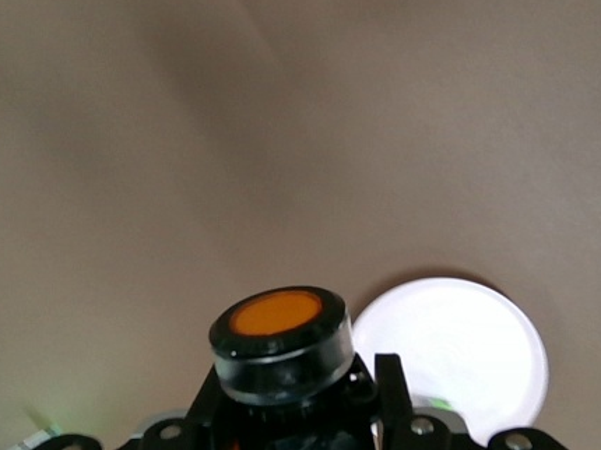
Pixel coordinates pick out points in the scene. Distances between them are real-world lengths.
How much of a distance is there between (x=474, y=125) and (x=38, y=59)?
409 millimetres

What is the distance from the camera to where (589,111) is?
43.8 cm

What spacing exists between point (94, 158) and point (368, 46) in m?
0.282

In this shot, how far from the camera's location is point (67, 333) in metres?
0.585

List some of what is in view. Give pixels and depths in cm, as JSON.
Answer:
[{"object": "orange switch", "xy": [281, 341], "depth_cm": 12.4}]

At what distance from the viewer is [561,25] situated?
0.425m

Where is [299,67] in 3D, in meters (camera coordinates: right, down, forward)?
(0.000, -0.140, 0.475)

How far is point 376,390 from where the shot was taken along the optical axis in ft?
0.451

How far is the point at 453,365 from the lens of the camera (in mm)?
510

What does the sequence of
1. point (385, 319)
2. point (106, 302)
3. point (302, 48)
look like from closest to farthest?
point (302, 48) → point (385, 319) → point (106, 302)

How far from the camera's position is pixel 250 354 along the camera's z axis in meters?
0.125

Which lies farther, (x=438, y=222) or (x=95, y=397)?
(x=95, y=397)

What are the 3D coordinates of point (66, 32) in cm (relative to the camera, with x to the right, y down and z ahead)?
(-21.7, -17.9, 50.7)

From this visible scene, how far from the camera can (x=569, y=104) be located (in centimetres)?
43.9

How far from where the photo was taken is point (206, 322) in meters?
0.553

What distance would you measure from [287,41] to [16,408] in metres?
0.489

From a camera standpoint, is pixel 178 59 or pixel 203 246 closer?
pixel 178 59

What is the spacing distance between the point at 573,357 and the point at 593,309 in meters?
0.049
